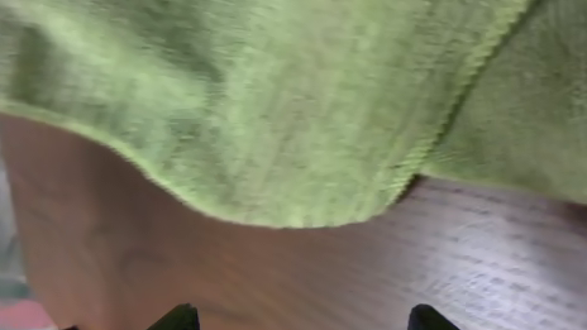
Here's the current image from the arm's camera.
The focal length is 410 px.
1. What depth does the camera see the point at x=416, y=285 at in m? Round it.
0.14m or so.
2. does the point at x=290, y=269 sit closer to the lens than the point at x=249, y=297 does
Yes.
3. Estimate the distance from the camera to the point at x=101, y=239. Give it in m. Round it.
It's about 0.41m away.
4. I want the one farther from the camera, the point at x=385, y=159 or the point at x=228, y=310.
It would be the point at x=228, y=310.
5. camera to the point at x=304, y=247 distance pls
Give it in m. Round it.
Approximately 0.18m.
